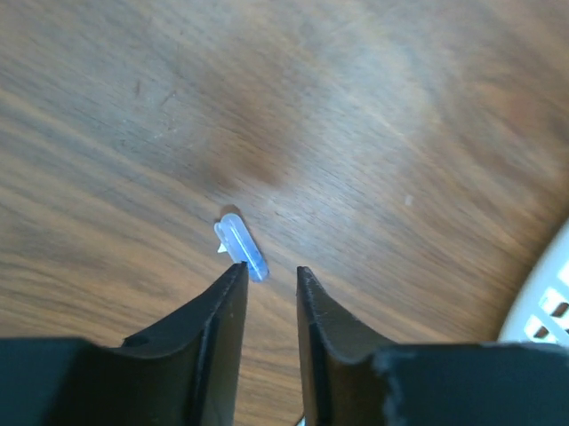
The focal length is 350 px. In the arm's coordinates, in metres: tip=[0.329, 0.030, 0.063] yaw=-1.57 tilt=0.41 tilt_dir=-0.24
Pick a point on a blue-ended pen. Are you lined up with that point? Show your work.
Blue-ended pen: pixel (236, 239)
Spot straight below the gripper: (264, 219)
Gap right in the image ≈ -0.017 m
Gap up in the image ≈ -0.011 m
Image right, in the arm's axes = (cos(yaw), sin(yaw)) = (cos(-1.57), sin(-1.57)) = (0.001, -1.000)
Image up, in the arm's axes = (-sin(yaw), cos(yaw)) = (1.000, 0.001)
Move = gap right * image right + gap up * image up = -0.017 * (0.001, -1.000) + (-0.011) * (1.000, 0.001) = (-0.011, 0.017) m
Goal = tip + move = (0.329, 0.030) + (-0.011, 0.017) = (0.318, 0.047) m
Length of the move = sqrt((-0.011)^2 + 0.017^2) = 0.02025 m
Lined up (within 0.02 m)? 0.02025 >= 0.02, so no
